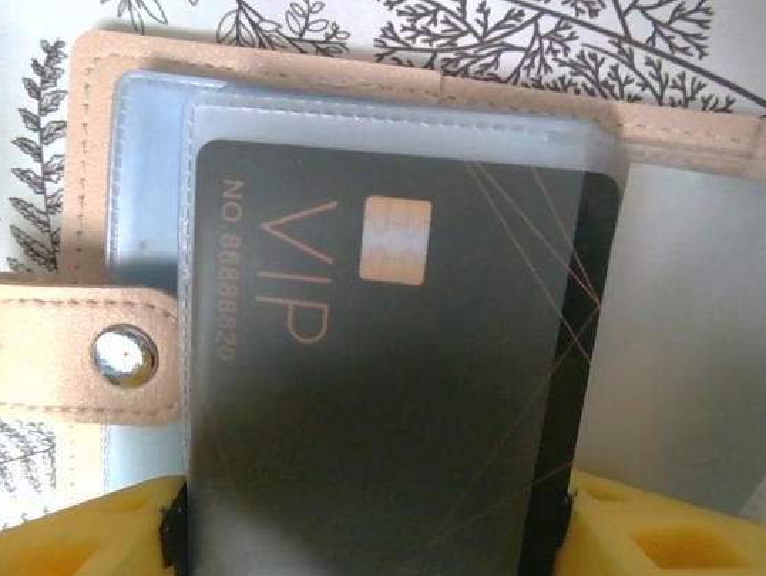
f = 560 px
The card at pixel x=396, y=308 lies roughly 3.8 cm from the fingertips.
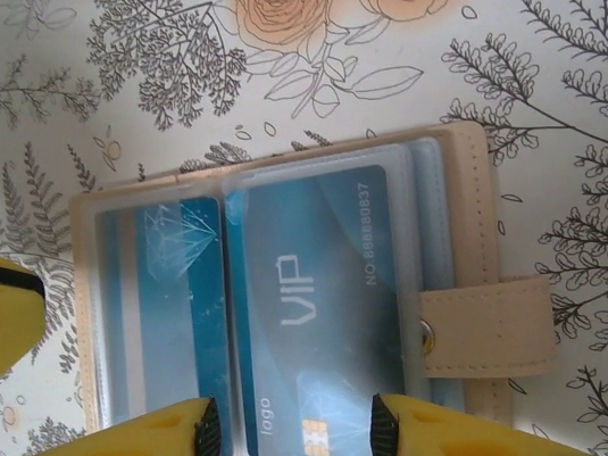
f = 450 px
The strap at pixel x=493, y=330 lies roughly 5.3 cm from the fingertips.
